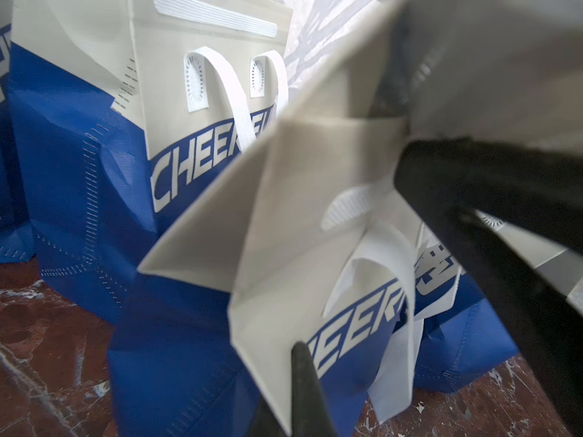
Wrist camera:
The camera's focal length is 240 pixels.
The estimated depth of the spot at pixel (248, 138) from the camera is 19 cm.
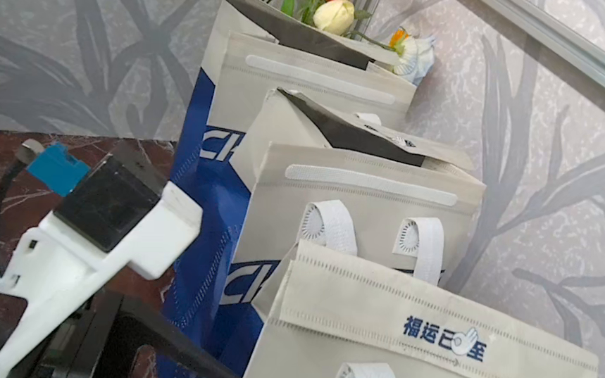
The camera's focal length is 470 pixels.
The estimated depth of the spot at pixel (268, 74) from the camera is 43 cm.
